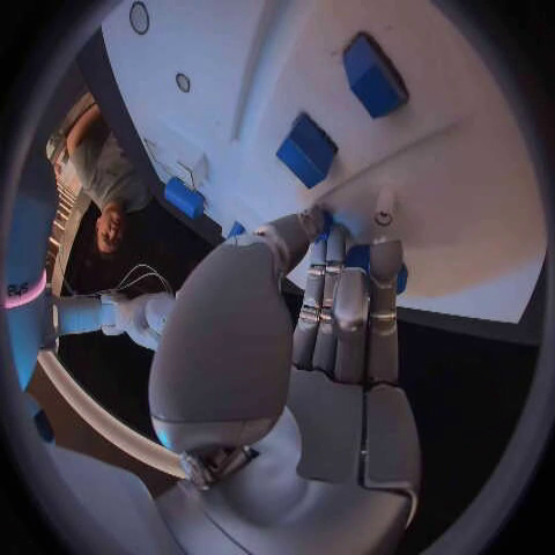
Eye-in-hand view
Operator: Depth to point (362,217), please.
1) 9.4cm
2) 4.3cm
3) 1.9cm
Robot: 1) 9.4cm
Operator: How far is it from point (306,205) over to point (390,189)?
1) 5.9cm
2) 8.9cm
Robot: 1) 5.9cm
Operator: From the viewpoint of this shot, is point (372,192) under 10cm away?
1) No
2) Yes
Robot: 2) Yes
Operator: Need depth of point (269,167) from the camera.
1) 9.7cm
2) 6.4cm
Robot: 1) 9.7cm
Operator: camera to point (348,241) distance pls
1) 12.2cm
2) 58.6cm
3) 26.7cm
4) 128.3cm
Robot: 1) 12.2cm
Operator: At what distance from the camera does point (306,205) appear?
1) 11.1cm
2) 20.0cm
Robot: 1) 11.1cm
